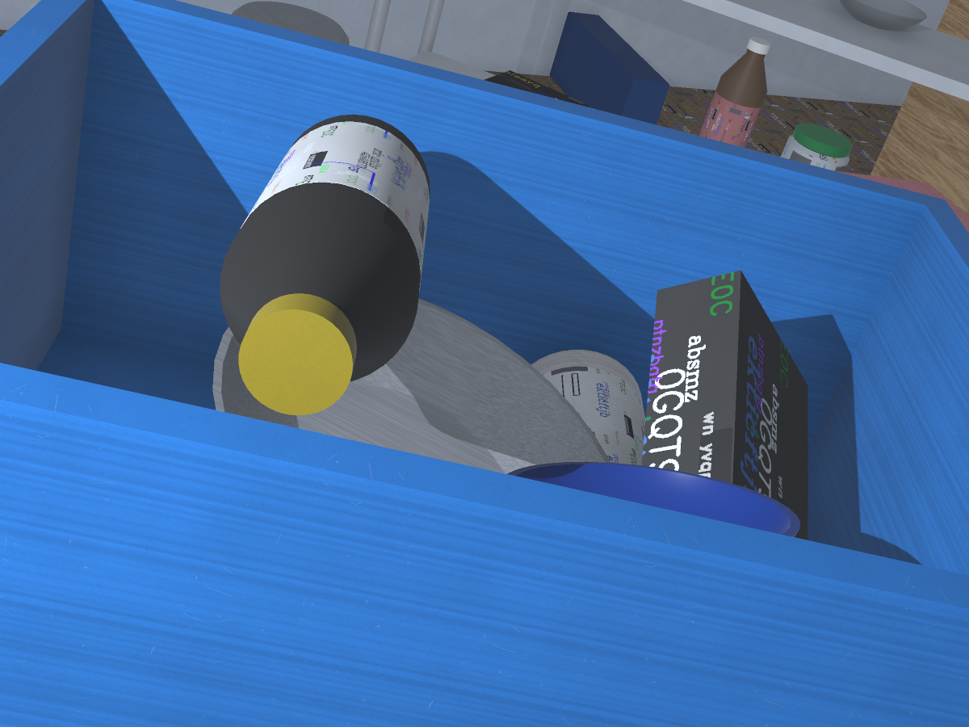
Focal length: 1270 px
Distance, the bottle at x=328, y=263 to pixel x=898, y=52?
1: 138.8 cm 2: 233.8 cm 3: 48.9 cm 4: 82.4 cm
Answer: 1
Which lies at a shorter distance from the camera: pixel x=55, y=315 or the bottle at x=328, y=263?
1: the bottle at x=328, y=263 2: pixel x=55, y=315
Answer: 1
Now determine: pixel x=41, y=509 or pixel x=898, y=52, which is farther from the camera?
1: pixel x=898, y=52 2: pixel x=41, y=509
Answer: 1
How far does the camera sit from pixel x=182, y=408?
1: 19.7 cm 2: 30.2 cm
Answer: 2
Let me know the depth of pixel x=557, y=523.
1: 15.5 cm 2: 30.4 cm 3: 59.5 cm 4: 116.3 cm
Answer: 2
How far off is pixel x=660, y=139 from whoever took this picture?
1: 55.5 cm 2: 108.4 cm 3: 28.4 cm 4: 211.8 cm
Answer: 1
please estimate depth for pixel x=60, y=192
1: 34.8 cm 2: 54.4 cm
Answer: 2
